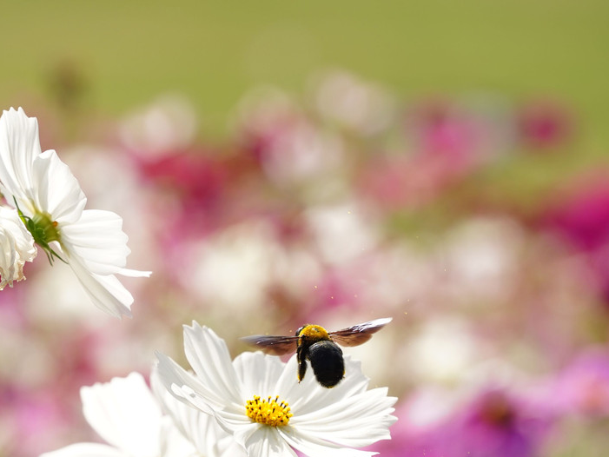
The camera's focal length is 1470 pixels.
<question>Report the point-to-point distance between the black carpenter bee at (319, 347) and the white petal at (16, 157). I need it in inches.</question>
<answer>4 in</answer>
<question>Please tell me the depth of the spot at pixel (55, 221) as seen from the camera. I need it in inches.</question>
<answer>16 in</answer>
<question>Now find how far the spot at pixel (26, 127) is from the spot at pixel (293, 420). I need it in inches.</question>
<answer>4 in</answer>
